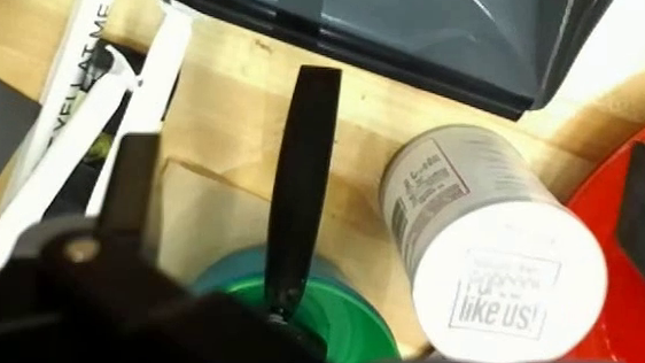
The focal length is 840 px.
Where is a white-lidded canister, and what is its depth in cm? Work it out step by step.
Pixel: (497, 280)
Endpoints: (406, 274), (576, 216)
Size in pixels = √((576 − 406)² + (274 − 216)²) = 180 px
Physical size ≈ 7.1 cm
Depth = focal length × physical size / size in pixels = 840 × 7.1 / 180 = 33.1 cm
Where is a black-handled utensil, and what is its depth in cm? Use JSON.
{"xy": [304, 179], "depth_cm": 33.4}
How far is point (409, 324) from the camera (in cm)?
44.9
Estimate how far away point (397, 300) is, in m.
0.445
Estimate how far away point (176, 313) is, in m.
0.093
